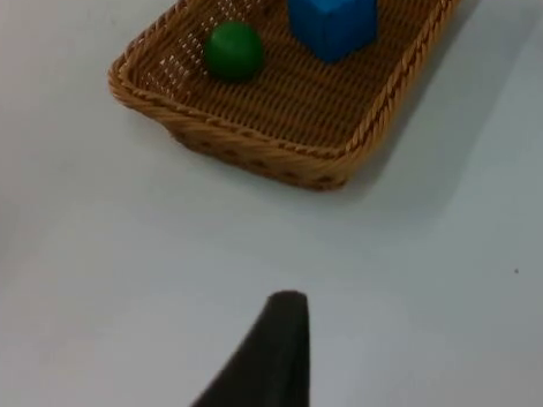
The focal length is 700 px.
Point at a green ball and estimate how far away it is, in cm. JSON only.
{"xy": [233, 49], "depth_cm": 51.1}
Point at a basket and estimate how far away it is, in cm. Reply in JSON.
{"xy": [302, 125], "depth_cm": 50.4}
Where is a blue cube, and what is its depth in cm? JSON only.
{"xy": [332, 0], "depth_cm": 51.0}
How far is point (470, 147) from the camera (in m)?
0.51
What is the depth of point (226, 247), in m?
0.45
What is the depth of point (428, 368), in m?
0.40
